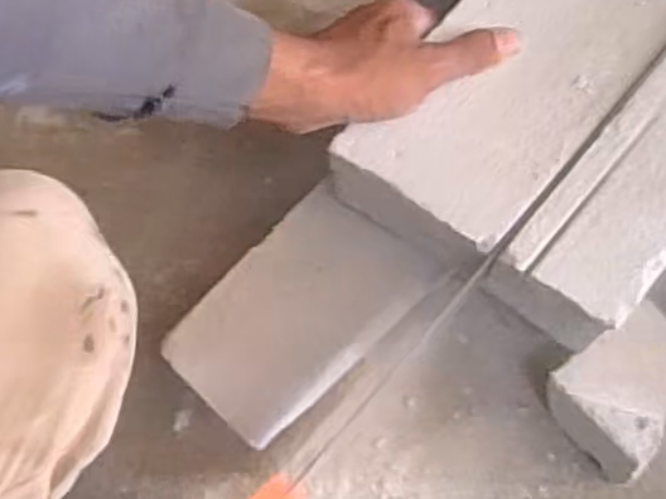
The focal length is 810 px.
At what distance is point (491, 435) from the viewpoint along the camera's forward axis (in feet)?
2.02

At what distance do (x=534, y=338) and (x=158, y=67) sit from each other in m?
0.37

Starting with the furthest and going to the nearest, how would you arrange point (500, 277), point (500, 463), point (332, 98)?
point (500, 463) > point (500, 277) > point (332, 98)

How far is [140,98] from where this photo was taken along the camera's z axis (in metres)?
0.40

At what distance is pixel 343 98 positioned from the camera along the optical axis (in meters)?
0.47

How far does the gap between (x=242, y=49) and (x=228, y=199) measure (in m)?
0.26

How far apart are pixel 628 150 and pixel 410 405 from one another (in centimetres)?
25.1

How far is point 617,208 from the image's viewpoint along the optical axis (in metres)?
0.48

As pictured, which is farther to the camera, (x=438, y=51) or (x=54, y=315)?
(x=438, y=51)

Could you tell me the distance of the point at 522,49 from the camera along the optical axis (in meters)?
0.51

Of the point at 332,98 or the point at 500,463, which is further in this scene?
the point at 500,463

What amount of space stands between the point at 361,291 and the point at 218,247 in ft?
0.46

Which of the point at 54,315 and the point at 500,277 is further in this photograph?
the point at 500,277

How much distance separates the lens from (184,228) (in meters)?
0.66

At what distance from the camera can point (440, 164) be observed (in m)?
0.49

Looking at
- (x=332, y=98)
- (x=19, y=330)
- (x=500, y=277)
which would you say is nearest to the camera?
(x=19, y=330)

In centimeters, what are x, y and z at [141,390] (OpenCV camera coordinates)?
(-14.5, 10.7, 62.0)

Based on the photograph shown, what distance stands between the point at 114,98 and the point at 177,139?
0.26 metres

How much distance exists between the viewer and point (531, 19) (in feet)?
1.72

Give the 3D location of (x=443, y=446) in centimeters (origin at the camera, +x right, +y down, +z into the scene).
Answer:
(8.3, 14.9, 61.2)

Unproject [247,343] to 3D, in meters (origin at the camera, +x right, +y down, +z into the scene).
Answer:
(-0.059, 0.065, 0.563)

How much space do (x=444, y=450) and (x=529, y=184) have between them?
232 millimetres

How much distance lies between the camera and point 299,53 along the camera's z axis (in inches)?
17.67
